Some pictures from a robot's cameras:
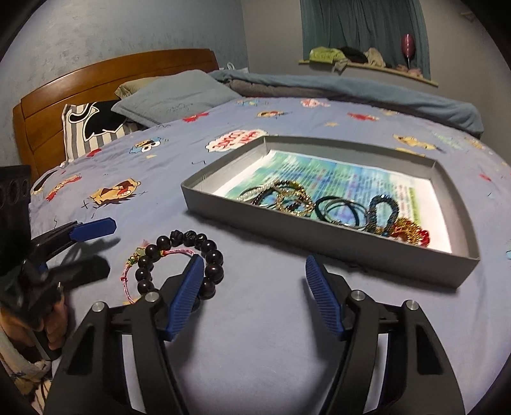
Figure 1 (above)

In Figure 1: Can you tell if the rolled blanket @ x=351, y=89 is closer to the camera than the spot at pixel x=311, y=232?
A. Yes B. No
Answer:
B. No
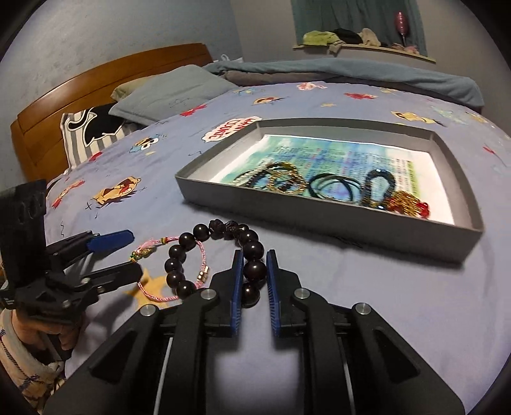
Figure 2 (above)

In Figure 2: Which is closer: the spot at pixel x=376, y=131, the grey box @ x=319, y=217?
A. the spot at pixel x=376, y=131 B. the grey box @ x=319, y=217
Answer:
B. the grey box @ x=319, y=217
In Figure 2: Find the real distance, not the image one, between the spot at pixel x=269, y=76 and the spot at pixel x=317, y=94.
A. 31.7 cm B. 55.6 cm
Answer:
B. 55.6 cm
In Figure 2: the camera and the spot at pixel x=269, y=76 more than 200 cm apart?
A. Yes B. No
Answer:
B. No
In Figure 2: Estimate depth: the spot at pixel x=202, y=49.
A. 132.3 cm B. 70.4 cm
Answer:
A. 132.3 cm
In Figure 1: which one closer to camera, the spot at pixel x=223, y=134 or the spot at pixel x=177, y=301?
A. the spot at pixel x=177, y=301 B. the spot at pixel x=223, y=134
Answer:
A. the spot at pixel x=177, y=301
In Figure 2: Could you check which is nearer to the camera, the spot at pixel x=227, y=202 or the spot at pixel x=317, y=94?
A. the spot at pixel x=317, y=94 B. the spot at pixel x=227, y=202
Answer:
B. the spot at pixel x=227, y=202
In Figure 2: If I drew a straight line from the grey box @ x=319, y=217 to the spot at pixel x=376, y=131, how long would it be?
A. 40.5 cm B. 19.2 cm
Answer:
B. 19.2 cm
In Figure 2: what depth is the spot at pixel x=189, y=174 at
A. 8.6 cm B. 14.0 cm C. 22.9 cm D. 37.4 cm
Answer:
C. 22.9 cm
